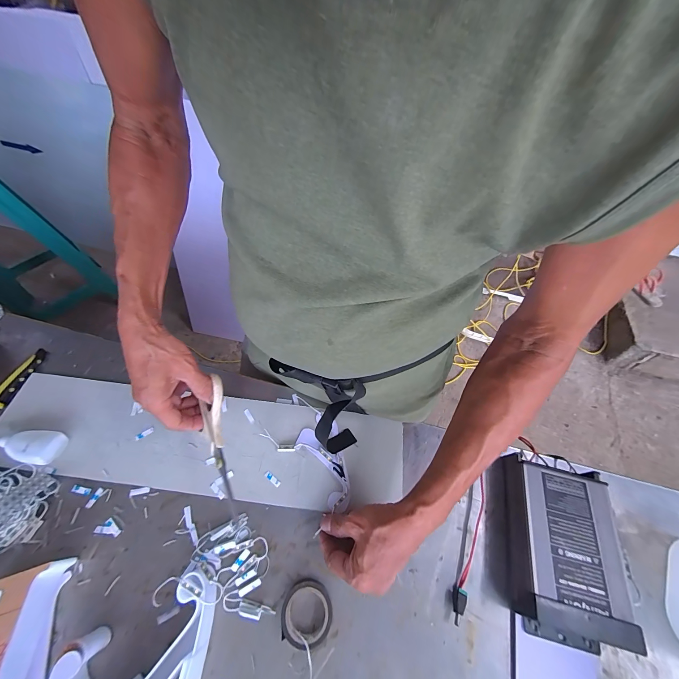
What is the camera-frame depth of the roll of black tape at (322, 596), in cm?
33.2
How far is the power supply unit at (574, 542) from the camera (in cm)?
35.7
